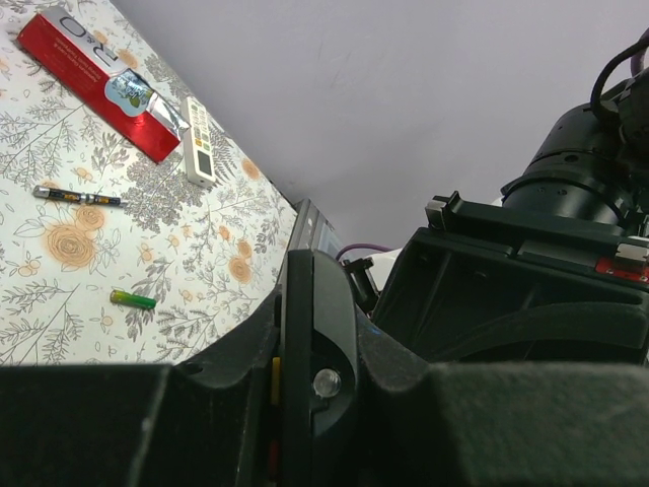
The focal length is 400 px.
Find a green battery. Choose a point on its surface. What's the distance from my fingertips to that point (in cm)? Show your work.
Where the fingertips would meet: at (312, 295), depth ≈ 14.9 cm
Green battery: at (118, 296), depth ≈ 37.0 cm
Ahead = object depth − fingertip depth = 37.0 − 14.9 = 22.1 cm
Right of the fingertips ≈ -18.4 cm
Down from the fingertips ≈ 2.8 cm
Total distance = √(ahead² + right² + down²) = √(22.1² + (-18.4)² + 2.8²) = 28.9 cm
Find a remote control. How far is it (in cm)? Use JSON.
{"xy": [199, 164], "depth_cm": 54.3}
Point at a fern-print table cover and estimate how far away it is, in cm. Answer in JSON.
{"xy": [197, 249], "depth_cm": 49.4}
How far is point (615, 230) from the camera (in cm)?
15.2
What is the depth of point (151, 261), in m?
0.429
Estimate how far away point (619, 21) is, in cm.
55.9
